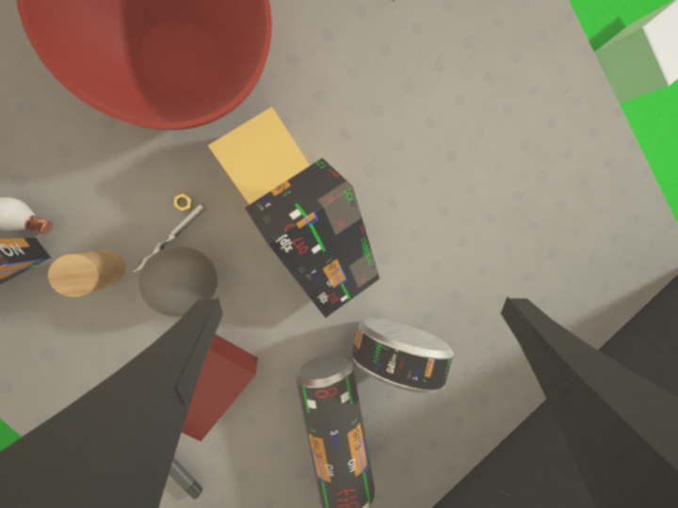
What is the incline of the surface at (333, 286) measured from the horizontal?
approx. 45 degrees
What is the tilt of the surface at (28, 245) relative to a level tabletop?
approx. 90 degrees
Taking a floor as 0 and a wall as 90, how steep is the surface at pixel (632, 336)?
approx. 90 degrees
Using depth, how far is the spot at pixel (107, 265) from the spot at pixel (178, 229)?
approx. 5.8 centimetres
